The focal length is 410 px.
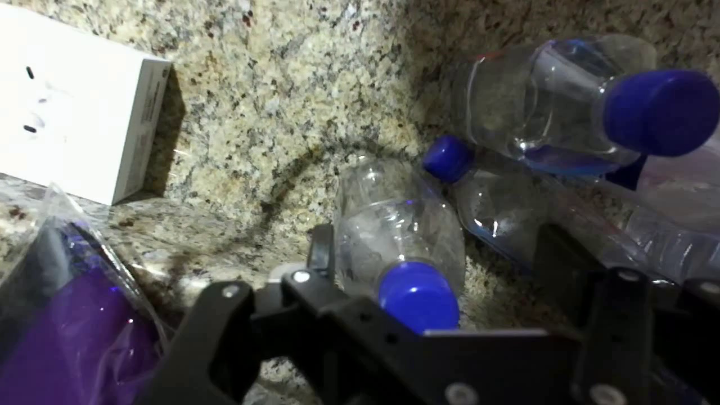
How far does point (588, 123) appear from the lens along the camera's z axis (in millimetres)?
168

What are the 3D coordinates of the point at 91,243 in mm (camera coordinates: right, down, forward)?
(-124, 18, 189)

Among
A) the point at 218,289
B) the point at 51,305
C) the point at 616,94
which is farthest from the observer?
the point at 51,305

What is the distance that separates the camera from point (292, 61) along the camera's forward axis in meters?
0.297

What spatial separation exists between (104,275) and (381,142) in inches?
7.94

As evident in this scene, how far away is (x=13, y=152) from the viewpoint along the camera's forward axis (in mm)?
260

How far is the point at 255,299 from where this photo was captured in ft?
0.363

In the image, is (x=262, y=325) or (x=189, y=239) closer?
(x=262, y=325)

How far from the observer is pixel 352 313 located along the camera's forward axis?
0.094 metres

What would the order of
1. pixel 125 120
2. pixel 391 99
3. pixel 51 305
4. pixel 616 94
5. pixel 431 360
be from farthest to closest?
pixel 391 99 > pixel 125 120 > pixel 51 305 > pixel 616 94 > pixel 431 360

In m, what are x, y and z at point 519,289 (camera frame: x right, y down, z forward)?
(0.134, 0.074, 0.354)

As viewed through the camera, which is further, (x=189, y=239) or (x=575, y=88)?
(x=189, y=239)

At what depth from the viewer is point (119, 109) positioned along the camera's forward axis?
25.8 cm

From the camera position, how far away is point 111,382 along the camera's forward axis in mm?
157

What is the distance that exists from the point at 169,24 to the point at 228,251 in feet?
0.538

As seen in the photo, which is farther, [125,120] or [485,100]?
[125,120]

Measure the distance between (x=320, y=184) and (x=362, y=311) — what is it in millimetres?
232

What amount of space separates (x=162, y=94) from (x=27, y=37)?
77 millimetres

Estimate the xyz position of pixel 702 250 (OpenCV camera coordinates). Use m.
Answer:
(0.221, 0.031, 0.268)

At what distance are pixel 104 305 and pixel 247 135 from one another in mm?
167

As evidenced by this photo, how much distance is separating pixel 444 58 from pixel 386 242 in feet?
0.585

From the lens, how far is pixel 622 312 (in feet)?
0.314

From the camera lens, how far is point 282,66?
0.977 ft
